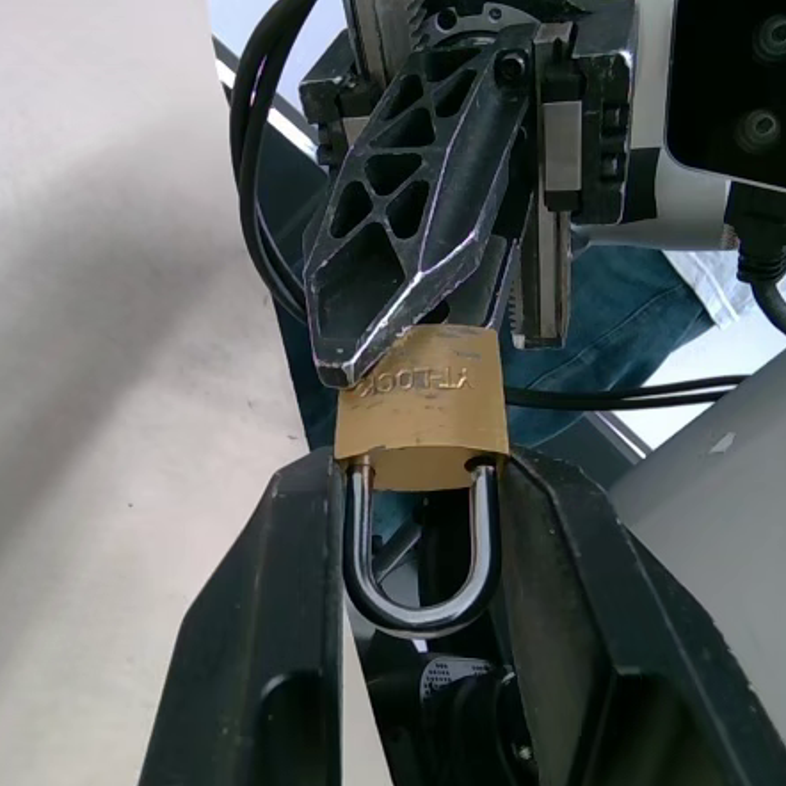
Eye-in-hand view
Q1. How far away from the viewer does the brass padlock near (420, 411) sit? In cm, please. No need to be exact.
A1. 10 centimetres

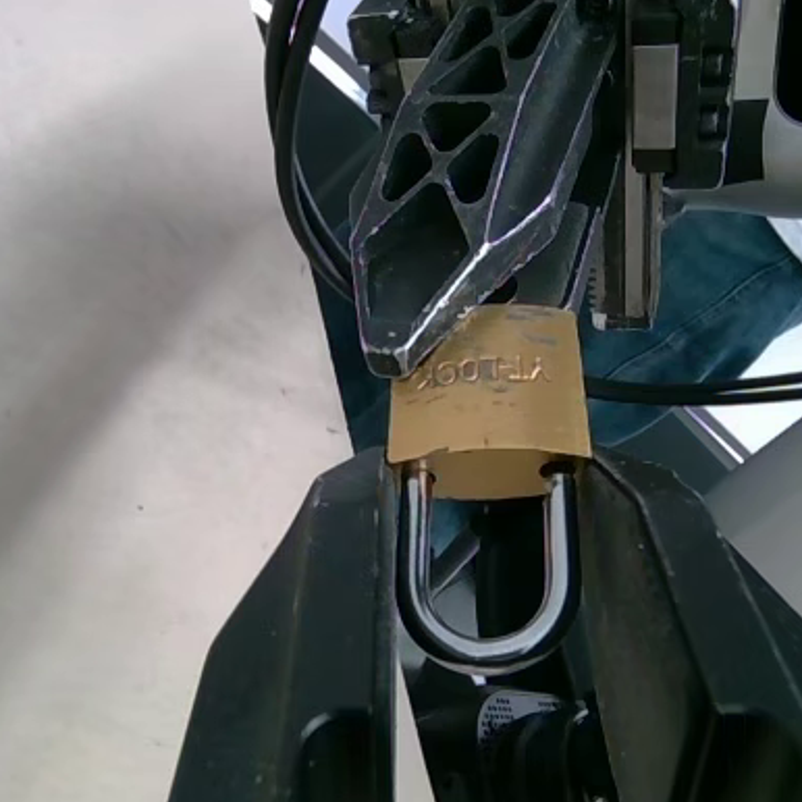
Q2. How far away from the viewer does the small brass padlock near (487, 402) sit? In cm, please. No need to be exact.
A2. 10 centimetres

